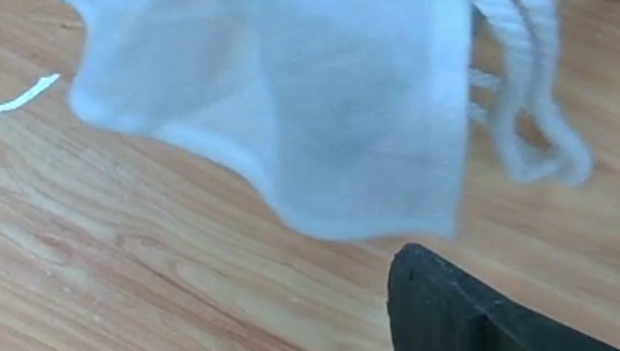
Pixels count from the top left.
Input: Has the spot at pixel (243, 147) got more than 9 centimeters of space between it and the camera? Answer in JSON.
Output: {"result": true}
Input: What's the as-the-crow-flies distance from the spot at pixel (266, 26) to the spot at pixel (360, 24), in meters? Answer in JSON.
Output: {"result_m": 0.022}
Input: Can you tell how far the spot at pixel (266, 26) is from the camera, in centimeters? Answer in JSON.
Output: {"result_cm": 17.8}
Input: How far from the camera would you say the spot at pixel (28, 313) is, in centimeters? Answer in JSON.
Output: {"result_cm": 32.2}
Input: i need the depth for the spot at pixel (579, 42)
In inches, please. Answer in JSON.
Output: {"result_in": 12.5}
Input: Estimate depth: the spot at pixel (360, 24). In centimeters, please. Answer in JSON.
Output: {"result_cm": 17.2}
